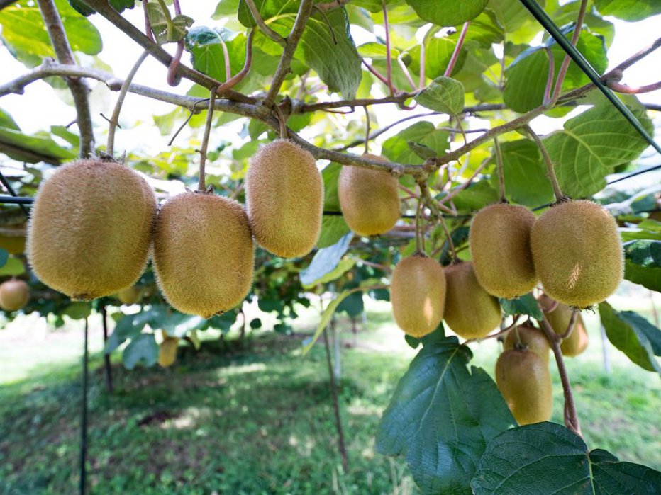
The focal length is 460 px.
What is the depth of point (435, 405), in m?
0.365
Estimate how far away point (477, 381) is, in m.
0.368
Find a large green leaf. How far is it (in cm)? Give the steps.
Pixel: (593, 148)
Edge pixels: (558, 176), (640, 111)
Span in pixels = √((640 − 558)² + (176 − 111)²) = 105 px
True span ≈ 8.2 cm
Depth = focal length × true span ÷ span in pixels = 460 × 8.2 ÷ 105 = 35.9 cm
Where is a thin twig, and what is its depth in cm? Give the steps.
Pixel: (120, 103)
Edge pixels: (106, 152), (142, 52)
Span in pixels = √((142 − 106)² + (152 − 52)²) = 106 px
True span ≈ 5.2 cm
Depth = focal length × true span ÷ span in pixels = 460 × 5.2 ÷ 106 = 22.6 cm
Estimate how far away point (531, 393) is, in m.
0.361
